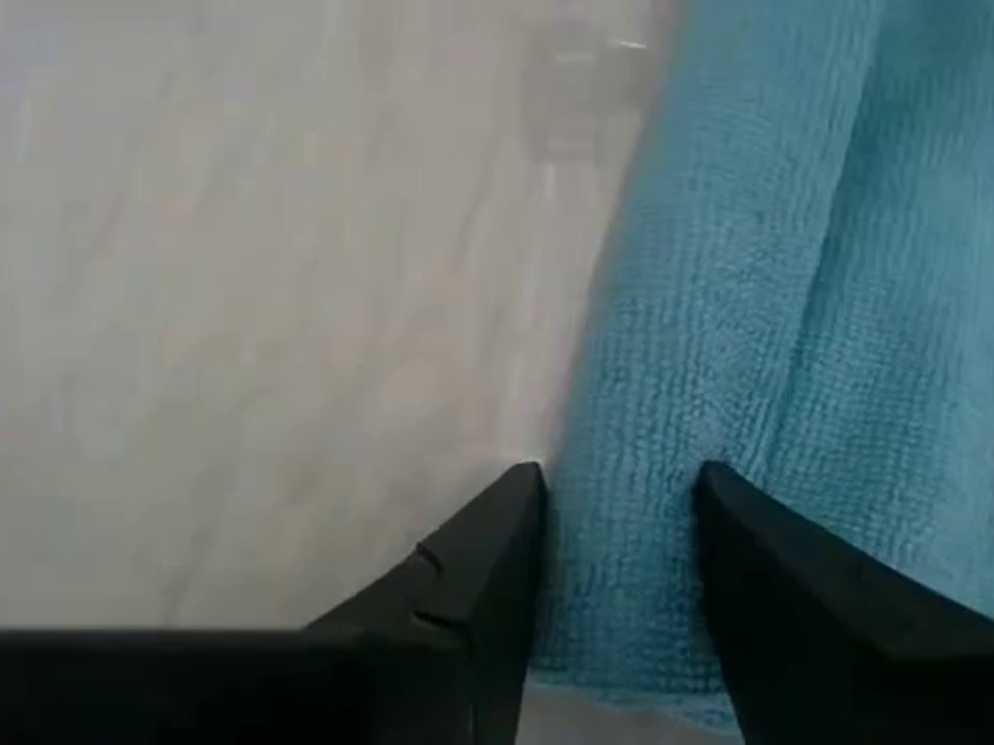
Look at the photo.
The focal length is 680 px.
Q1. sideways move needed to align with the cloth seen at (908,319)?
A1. right 5.4 centimeters

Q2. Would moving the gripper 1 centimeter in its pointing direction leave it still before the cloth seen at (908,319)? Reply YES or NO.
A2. YES

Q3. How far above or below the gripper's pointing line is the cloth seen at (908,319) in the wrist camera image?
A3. up 2.2 centimeters

